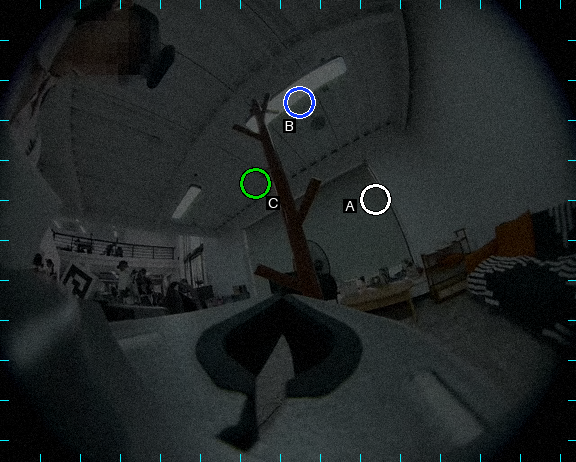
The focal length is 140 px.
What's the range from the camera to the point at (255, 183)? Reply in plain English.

The point at (255, 183) sits about 272 cm away.

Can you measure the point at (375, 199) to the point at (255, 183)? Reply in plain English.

My estimate is 236 cm.

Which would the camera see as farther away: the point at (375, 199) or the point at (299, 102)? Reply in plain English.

The point at (375, 199) is the more distant one.

